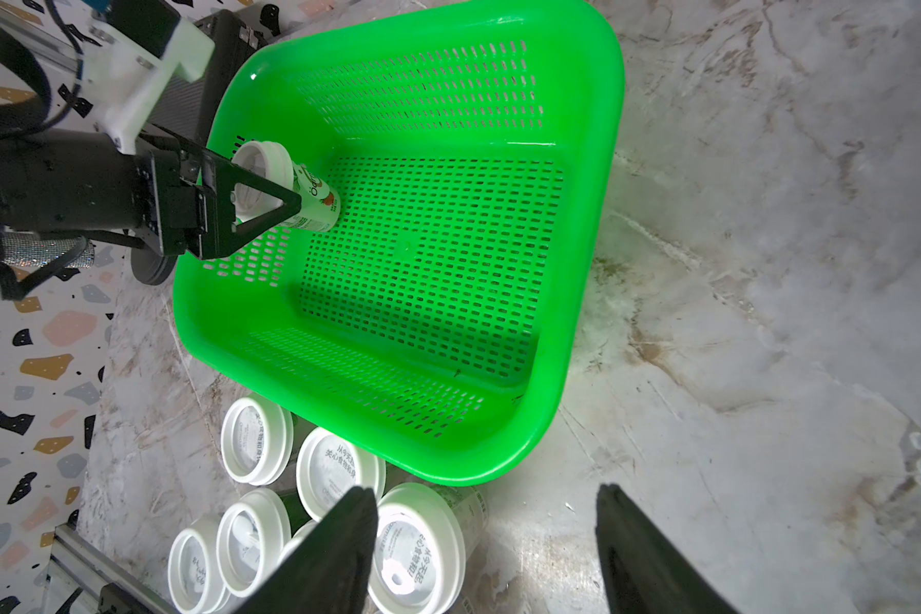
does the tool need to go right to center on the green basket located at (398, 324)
no

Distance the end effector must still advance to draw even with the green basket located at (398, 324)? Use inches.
8.7 inches

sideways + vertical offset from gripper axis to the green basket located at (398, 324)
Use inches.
left by 3.3 inches, down by 2.8 inches

